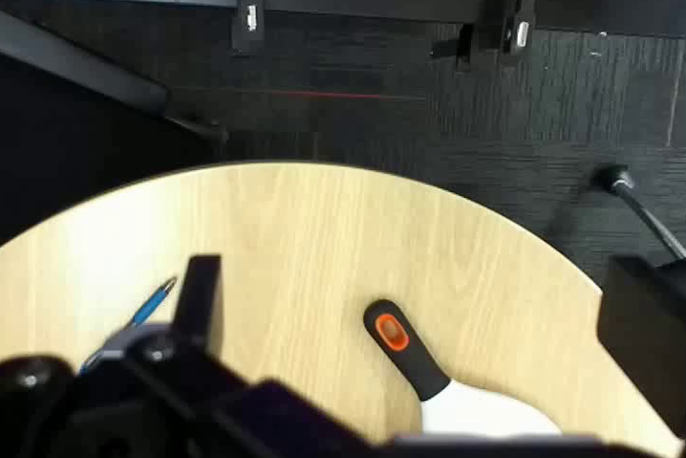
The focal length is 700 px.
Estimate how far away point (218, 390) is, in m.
0.101
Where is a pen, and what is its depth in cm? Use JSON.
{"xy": [155, 299], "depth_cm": 64.9}
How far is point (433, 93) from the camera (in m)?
1.463
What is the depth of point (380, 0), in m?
0.633
